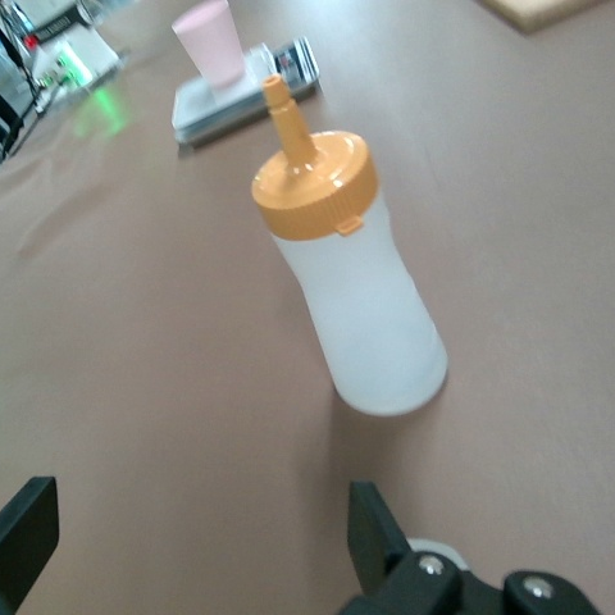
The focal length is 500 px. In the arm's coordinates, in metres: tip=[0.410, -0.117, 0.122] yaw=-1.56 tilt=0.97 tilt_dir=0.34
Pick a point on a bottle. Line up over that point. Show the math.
Bottle: pixel (318, 195)
Spot straight below the gripper: (328, 589)
Error right in the picture ≈ 0.061 m (as if seen from straight overhead; perspective puts the point's pixel left of the landing spot)
Error up in the picture ≈ 0.096 m
Picture right, in the arm's axes = (cos(yaw), sin(yaw)) = (cos(-1.56), sin(-1.56)) = (0.011, -1.000)
Picture up, in the arm's axes = (-sin(yaw), cos(yaw)) = (1.000, 0.011)
Move = error right × picture right + error up × picture up = 0.061 × (0.011, -1.000) + 0.096 × (1.000, 0.011) = (0.097, -0.060) m
New position = tip + move = (0.410, -0.117) + (0.097, -0.060) = (0.507, -0.177) m
Distance to move = √(0.097² + (-0.060)²) = 0.114 m
Lined up before the move (within 0.02 m)? 0.114 ≥ 0.02, so no
